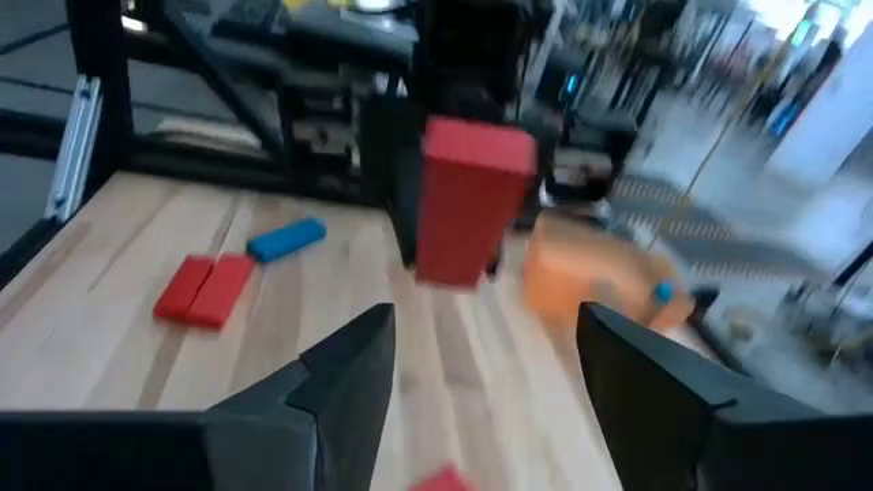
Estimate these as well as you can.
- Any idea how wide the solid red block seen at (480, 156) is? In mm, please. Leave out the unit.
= 30
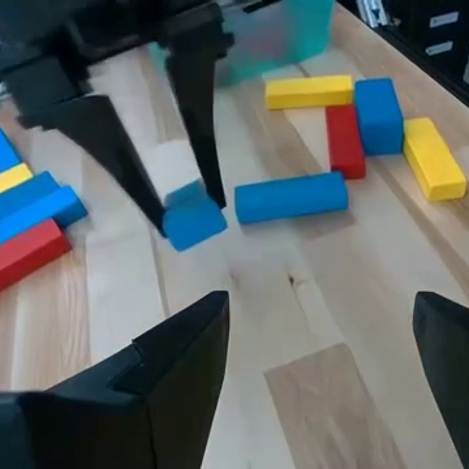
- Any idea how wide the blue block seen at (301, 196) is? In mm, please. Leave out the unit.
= 26
